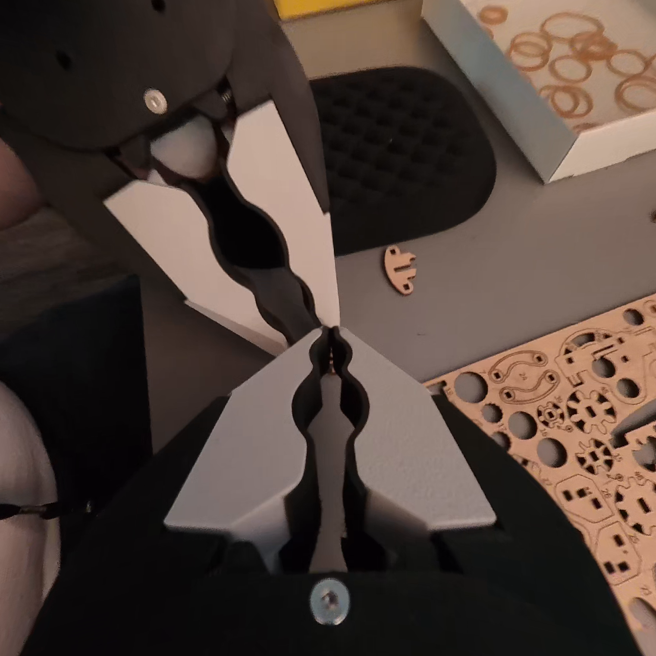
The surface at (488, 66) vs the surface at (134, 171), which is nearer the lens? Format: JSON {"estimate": "surface at (134, 171)"}
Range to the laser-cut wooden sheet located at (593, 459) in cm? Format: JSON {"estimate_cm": 14.9}
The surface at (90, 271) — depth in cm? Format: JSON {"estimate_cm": 108.7}
